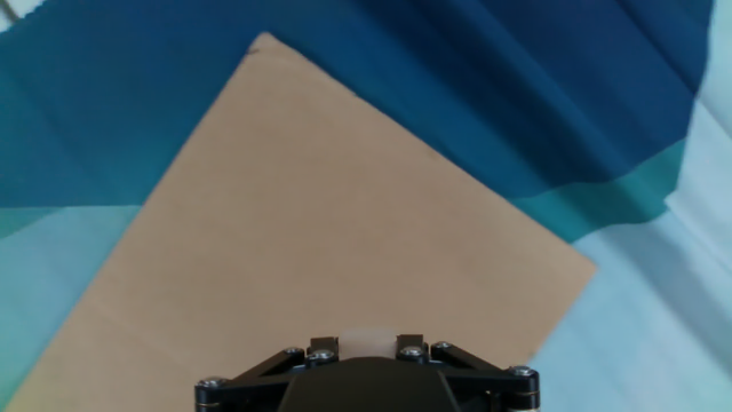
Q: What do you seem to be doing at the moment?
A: Perhaps placing or picking something up; it's not clear
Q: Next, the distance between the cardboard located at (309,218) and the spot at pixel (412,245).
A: 7.7 centimeters
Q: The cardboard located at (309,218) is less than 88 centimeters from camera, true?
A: yes
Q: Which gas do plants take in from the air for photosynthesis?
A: Carbon dioxide
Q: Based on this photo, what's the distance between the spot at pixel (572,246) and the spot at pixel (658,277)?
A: 6.8 centimeters
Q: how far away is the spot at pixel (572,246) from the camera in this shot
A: 38.1 centimeters
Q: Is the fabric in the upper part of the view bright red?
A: No, it's dark blue.
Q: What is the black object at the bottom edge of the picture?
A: It is your own gripper, with its jointed black linkages.
